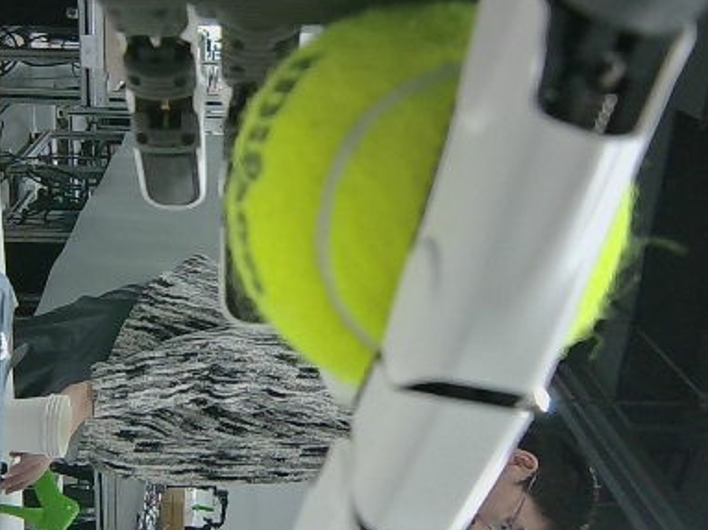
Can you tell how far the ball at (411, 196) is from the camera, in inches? 3.9 inches
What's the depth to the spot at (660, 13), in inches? 2.9 inches
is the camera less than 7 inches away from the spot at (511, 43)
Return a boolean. True
